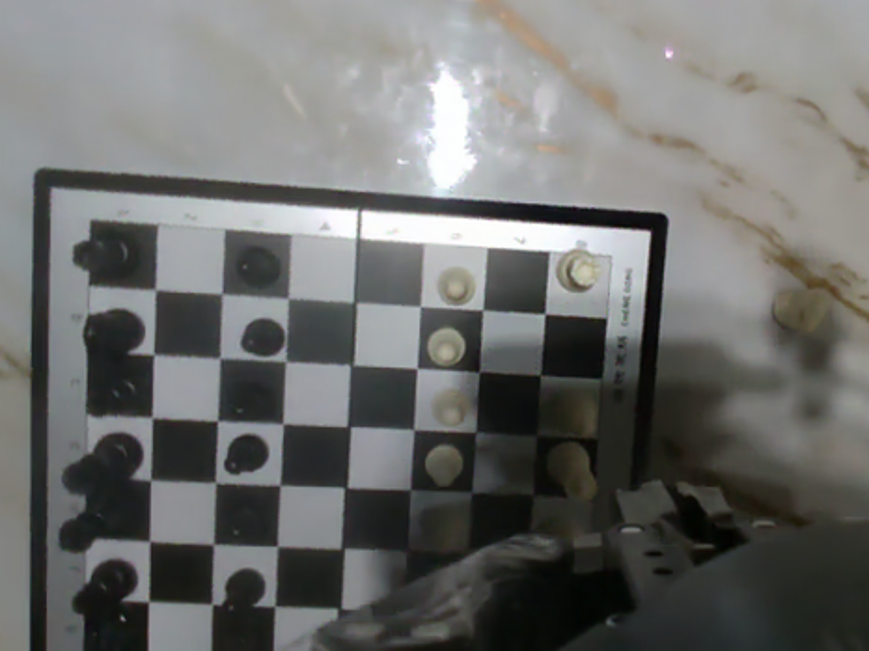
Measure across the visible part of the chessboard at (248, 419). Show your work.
Physical size: about 21.7 cm
Edge pixels: (33, 409), (646, 440)
Size in pixels = sqrt((646 - 33)^2 + (440 - 409)^2) = 614 px
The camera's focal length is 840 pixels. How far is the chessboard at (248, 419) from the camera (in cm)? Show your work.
Depth = focal length * physical size / size in pixels = 840 * 21.7 / 614 = 29.7 cm
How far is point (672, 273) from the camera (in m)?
0.32
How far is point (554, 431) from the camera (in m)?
0.31
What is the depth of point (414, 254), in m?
0.30
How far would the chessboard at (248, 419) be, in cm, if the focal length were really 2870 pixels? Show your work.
Depth = focal length * physical size / size in pixels = 2870 * 21.7 / 614 = 101.4 cm
